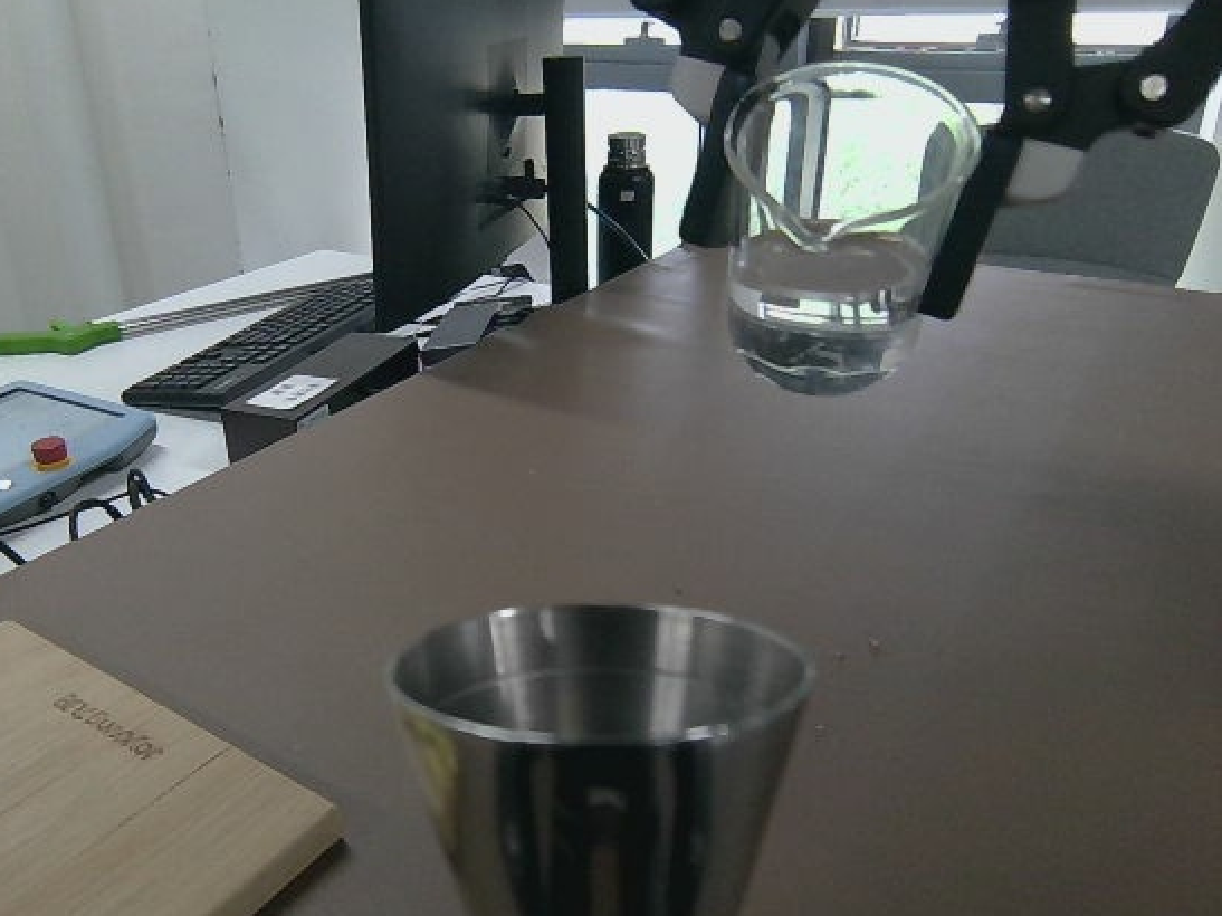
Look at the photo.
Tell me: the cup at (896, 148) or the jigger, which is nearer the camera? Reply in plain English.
Going with the jigger.
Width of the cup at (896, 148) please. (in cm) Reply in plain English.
I'd estimate 4 cm.
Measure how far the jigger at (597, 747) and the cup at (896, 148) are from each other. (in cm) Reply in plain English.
15 cm
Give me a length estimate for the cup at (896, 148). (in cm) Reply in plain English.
About 6 cm, I think.
